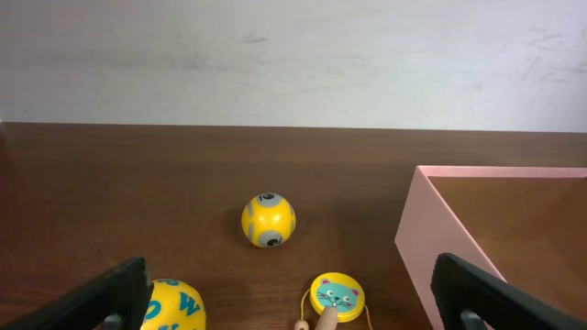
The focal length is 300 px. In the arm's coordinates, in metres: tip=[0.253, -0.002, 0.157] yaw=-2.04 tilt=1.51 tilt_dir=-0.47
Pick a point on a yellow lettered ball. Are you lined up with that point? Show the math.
Yellow lettered ball: pixel (268, 219)
Spot straight below the gripper: below the picture
Offset right in the picture: about -0.022 m
Offset up in the picture: about 0.172 m
Picture right, in the arm's axes = (cos(yaw), sin(yaw)) = (cos(-2.04), sin(-2.04)) = (-0.452, -0.892)
Picture up, in the arm's axes = (-sin(yaw), cos(yaw)) = (0.892, -0.452)
Move = offset right * picture right + offset up * picture up = -0.022 * (-0.452, -0.892) + 0.172 * (0.892, -0.452) = (0.163, -0.058) m
Target = tip + move = (0.253, -0.002) + (0.163, -0.058) = (0.416, -0.060) m
Distance to move = sqrt(0.163^2 + (-0.058)^2) = 0.173 m
Lined up (within 0.02 m)? 0.173 >= 0.02, so no
